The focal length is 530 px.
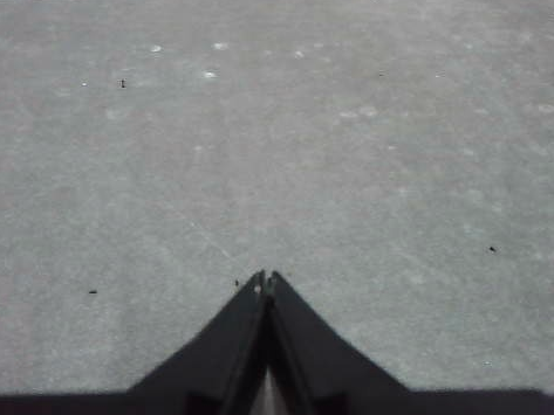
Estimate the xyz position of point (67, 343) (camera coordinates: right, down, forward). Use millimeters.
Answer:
(-96, 62, 247)

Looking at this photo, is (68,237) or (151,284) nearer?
(151,284)

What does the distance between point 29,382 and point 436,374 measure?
6.95 inches

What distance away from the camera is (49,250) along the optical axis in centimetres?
29.4

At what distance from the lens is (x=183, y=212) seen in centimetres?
32.5

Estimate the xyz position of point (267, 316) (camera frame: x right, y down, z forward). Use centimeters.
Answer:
(-0.2, 2.3, 11.2)

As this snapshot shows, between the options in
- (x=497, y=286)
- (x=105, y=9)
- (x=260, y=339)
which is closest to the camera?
(x=260, y=339)

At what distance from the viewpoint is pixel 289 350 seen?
3.63 inches

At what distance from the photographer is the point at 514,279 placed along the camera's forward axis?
29.2 centimetres

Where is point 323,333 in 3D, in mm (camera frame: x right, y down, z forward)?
(8, 23, 98)

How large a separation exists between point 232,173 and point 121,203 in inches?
3.02

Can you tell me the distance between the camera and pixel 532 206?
0.345m

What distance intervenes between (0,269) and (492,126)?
14.31 inches

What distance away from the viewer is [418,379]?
0.787ft

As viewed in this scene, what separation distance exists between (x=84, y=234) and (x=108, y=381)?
10.3 cm

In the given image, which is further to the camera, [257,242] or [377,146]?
[377,146]

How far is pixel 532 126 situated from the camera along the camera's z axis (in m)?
0.430

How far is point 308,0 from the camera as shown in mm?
683

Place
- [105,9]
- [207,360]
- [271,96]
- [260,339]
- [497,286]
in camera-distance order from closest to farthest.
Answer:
1. [207,360]
2. [260,339]
3. [497,286]
4. [271,96]
5. [105,9]

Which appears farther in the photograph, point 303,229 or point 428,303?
point 303,229

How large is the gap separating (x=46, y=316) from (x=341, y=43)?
422mm

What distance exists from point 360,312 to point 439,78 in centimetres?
30.9

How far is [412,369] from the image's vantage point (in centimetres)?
24.4
